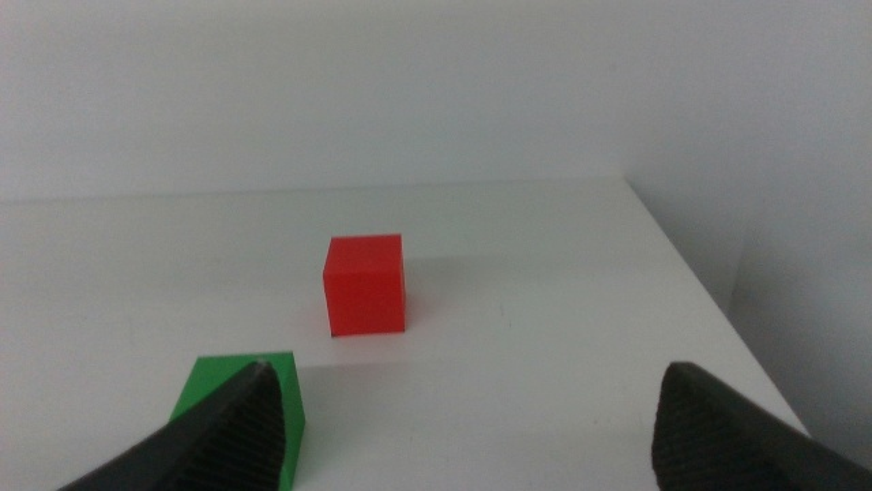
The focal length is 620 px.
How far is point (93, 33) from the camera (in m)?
0.543
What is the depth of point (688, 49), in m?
0.577
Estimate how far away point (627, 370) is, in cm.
37.7
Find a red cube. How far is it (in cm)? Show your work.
Position in the image: (364, 284)
Edges: (361, 236), (367, 334)
Size in the image = sqrt((367 - 361)^2 + (334 - 236)^2) = 98 px
Real size ≈ 6.6 cm
Distance = focal length * real size / size in the image = 620 * 6.6 / 98 = 41.8 cm
